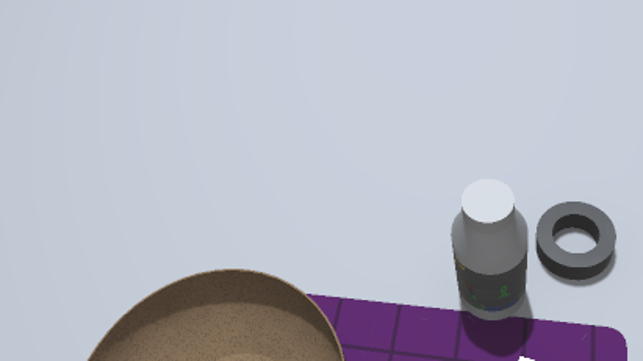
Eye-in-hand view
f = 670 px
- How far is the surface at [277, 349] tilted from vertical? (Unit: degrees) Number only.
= 58
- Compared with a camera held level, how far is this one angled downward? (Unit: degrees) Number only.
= 52
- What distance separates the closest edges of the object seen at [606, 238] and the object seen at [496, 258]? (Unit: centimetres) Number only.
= 2
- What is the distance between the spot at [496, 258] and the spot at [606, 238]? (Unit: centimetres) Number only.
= 11
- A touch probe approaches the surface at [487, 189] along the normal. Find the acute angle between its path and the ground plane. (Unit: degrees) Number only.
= 90
